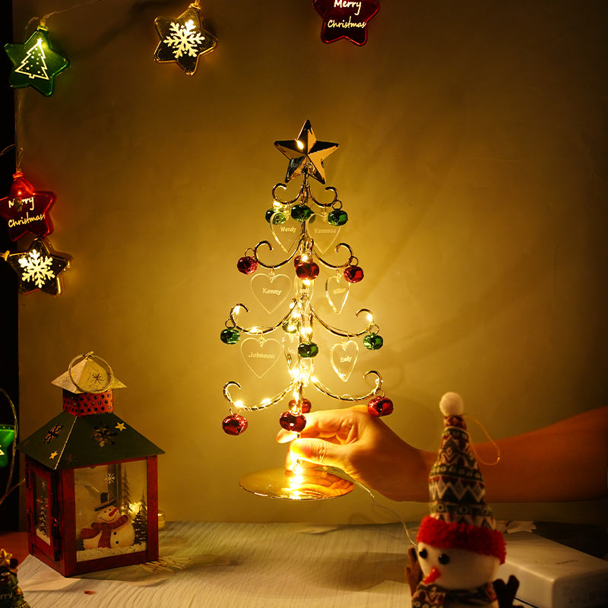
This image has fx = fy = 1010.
I'm wondering how far the gold star tree topper located at (306, 153) is from the christmas tree ornament located at (302, 318).
14.5 cm.
So how far away from us is the gold star tree topper in this picture?
86.6 cm.
What depth would a depth sensor at the camera report for the green star ornament located at (35, 62)?
95.1 cm.
Estimate how far the snowman red striped hat located at (459, 492) lies from the green star ornament located at (35, 62) in the physical scene.
57.2 cm.
Find the distance between the christmas tree ornament located at (302, 318) and the camera.
89.6 cm.
